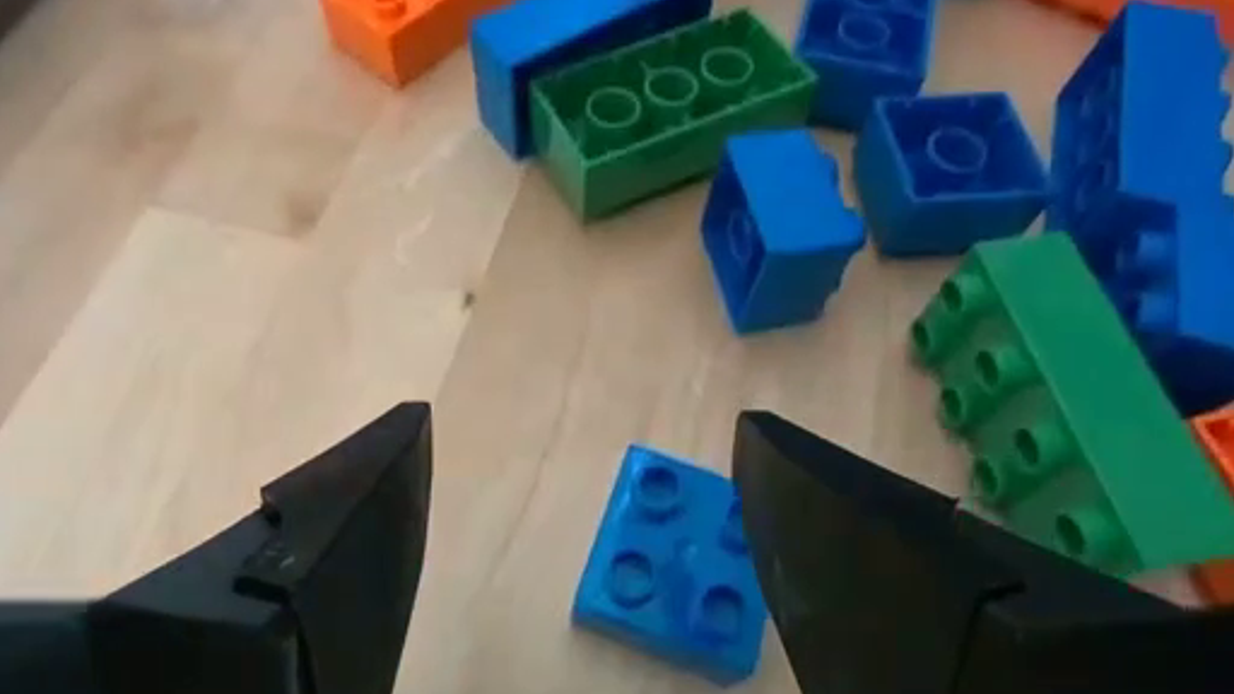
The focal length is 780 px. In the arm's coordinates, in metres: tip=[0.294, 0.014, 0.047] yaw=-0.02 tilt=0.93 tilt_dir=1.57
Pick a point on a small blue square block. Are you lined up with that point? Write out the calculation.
Small blue square block: pixel (663, 565)
Where the gripper would land if lowered straight down: (577, 559)
Gap right in the picture ≈ 0.016 m
Gap up in the picture ≈ -0.002 m
Picture right, in the arm's axes = (cos(yaw), sin(yaw)) = (cos(-0.02), sin(-0.02)) = (1.000, -0.020)
Picture up, in the arm's axes = (-sin(yaw), cos(yaw)) = (0.020, 1.000)
Move = gap right × picture right + gap up × picture up = 0.016 × (1.000, -0.020) + (-0.002) × (0.020, 1.000) = (0.016, -0.002) m
Goal = tip + move = (0.294, 0.014) + (0.016, -0.002) = (0.310, 0.012) m
Length of the move = √(0.016² + (-0.002)²) = 0.016 m
Lined up (within 0.02 m)? 0.016 < 0.02, so yes
